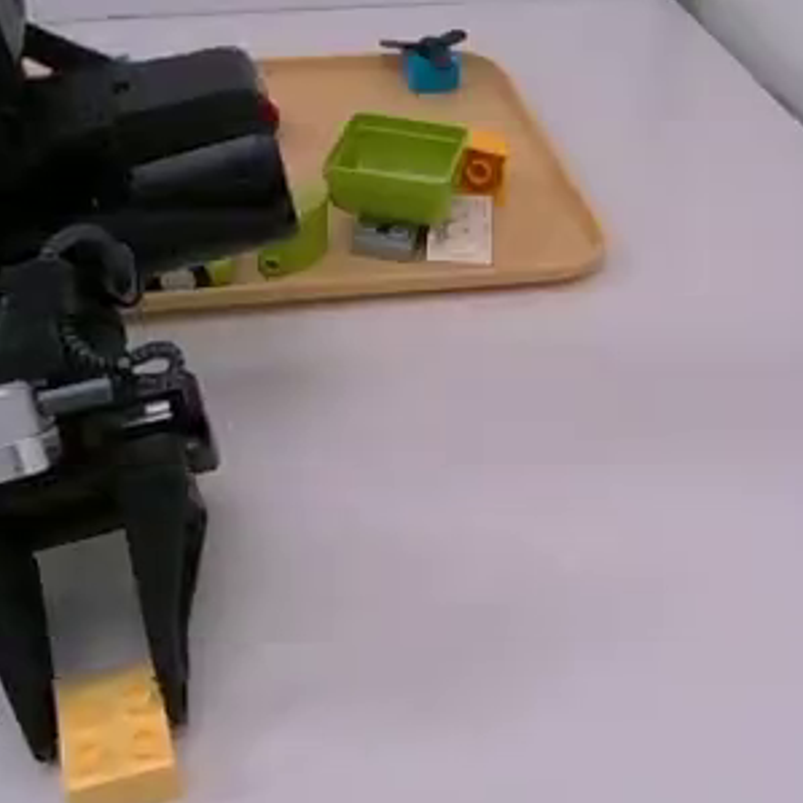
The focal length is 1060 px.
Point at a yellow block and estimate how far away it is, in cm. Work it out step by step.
Pixel: (116, 742)
Edges: (59, 755), (170, 731)
Size in pixels = sqrt((170 - 59)^2 + (755 - 731)^2) = 114 px
Actual size ≈ 3.2 cm
Distance = focal length * actual size / size in pixels = 1060 * 3.2 / 114 = 29.8 cm
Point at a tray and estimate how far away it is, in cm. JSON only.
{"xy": [546, 229], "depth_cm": 56.1}
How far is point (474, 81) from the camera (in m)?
0.704
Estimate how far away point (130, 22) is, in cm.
78.3
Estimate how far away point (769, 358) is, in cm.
48.6
